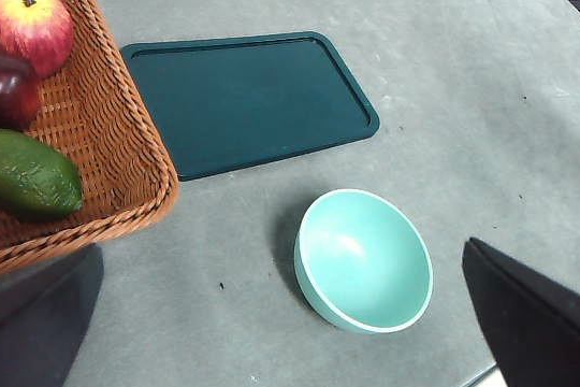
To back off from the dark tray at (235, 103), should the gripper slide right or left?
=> right
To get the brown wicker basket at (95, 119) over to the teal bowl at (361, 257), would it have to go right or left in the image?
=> right
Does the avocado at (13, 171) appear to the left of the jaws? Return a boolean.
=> true
